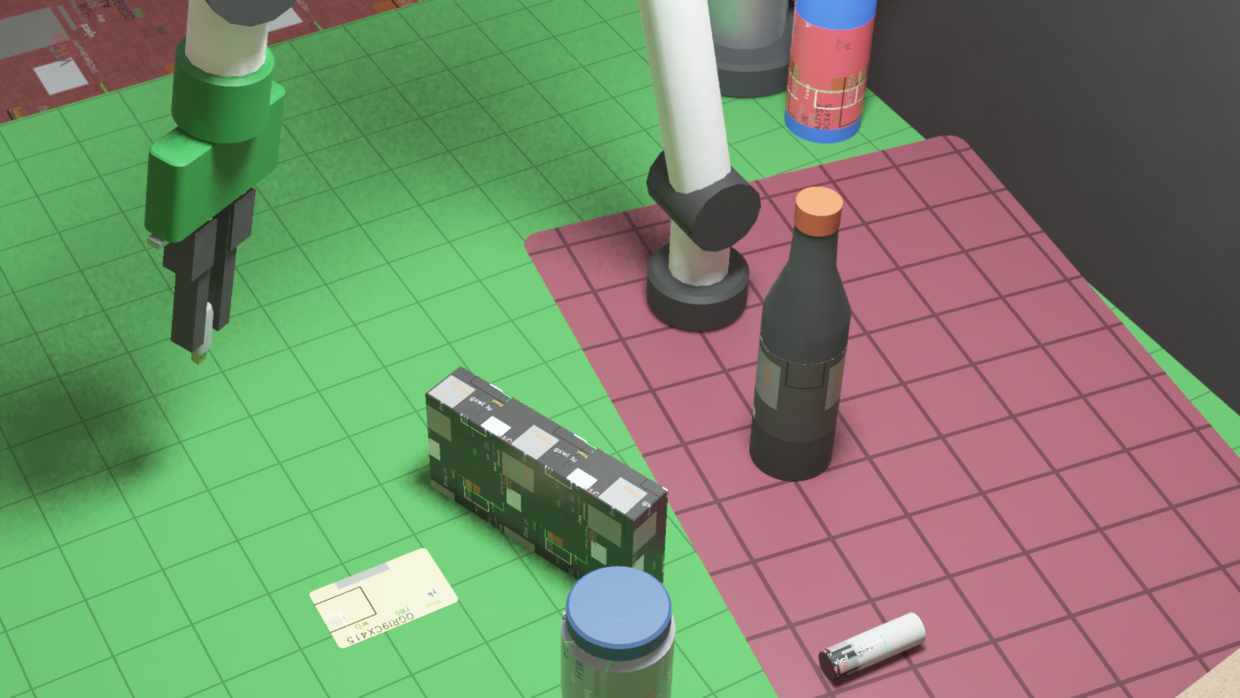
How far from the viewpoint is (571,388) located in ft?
4.806

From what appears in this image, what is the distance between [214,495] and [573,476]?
27.6cm

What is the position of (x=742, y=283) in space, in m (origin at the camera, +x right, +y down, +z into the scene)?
(0.094, -0.051, 1.505)

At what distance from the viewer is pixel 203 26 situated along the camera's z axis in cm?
110.9

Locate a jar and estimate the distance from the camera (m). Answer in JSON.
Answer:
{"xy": [617, 636], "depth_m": 1.110}

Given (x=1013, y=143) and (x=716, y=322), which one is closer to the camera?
(x=716, y=322)

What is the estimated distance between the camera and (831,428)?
1379 millimetres

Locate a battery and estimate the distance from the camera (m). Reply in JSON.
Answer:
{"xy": [871, 647], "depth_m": 1.267}

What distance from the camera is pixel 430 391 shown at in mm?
1326

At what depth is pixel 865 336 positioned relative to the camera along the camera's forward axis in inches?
59.58

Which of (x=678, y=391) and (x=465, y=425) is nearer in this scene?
(x=465, y=425)

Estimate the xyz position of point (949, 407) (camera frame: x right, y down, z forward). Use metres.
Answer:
(0.244, 0.044, 1.458)

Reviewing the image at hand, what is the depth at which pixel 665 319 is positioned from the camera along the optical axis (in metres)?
1.512

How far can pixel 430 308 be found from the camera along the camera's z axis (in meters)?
1.527

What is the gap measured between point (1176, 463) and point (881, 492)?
21.9 cm

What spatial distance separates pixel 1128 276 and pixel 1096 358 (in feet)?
1.503

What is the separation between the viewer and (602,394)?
1.461 meters

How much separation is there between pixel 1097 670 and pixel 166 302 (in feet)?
2.453

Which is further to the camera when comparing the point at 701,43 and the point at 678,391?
the point at 678,391
